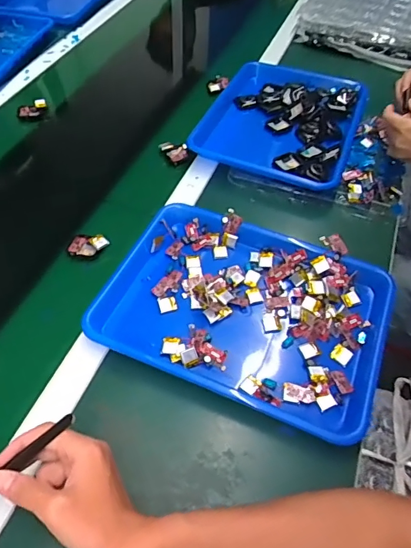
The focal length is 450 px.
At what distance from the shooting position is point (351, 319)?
558 millimetres

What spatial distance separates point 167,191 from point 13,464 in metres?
0.456

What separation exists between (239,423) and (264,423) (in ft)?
0.088

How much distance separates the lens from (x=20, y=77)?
91.0 cm

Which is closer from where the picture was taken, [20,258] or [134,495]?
[134,495]

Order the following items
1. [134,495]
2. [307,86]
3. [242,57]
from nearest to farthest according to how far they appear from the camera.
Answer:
[134,495]
[307,86]
[242,57]

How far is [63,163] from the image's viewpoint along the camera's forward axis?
1.310m

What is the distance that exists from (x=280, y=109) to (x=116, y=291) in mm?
474

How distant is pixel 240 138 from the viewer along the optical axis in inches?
30.48

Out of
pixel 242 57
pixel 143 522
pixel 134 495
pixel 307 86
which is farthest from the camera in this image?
pixel 242 57

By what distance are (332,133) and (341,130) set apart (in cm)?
2.1

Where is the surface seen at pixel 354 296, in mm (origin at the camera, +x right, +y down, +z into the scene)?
(189, 28, 577)

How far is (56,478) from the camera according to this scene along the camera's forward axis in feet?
1.323

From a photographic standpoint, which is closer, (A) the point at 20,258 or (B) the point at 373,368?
(B) the point at 373,368

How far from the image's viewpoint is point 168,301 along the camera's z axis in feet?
1.864

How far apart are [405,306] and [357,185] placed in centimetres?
24.2

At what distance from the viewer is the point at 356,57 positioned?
3.375ft

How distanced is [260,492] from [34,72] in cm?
88.9

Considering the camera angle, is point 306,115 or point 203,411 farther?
point 306,115

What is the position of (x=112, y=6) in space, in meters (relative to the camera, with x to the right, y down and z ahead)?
(-0.238, -0.683, 1.160)

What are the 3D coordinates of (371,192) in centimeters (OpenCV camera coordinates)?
(25.6, -12.6, 70.2)

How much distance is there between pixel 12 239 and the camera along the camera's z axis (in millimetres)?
1259

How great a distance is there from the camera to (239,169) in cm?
72.3
